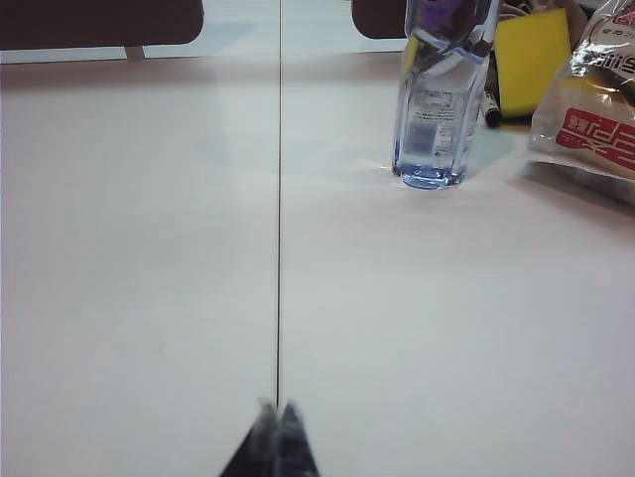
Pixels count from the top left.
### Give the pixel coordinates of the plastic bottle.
x=442, y=93

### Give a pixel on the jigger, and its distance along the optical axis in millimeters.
not in view

